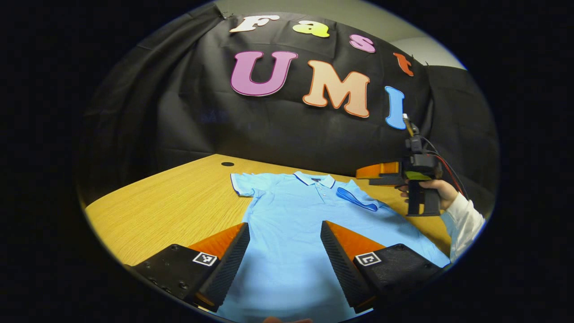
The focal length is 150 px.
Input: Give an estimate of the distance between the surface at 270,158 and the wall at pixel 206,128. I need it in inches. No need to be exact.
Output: 14 in or so.
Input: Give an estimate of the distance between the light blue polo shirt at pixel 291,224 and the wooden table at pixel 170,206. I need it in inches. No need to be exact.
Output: 9 in or so.
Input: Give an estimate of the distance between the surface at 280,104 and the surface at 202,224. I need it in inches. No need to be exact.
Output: 23 in or so.
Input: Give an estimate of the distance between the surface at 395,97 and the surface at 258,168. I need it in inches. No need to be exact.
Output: 33 in or so.
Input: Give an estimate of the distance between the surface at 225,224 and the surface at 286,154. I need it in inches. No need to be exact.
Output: 19 in or so.
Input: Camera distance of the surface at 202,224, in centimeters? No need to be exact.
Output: I'd say 18 cm.
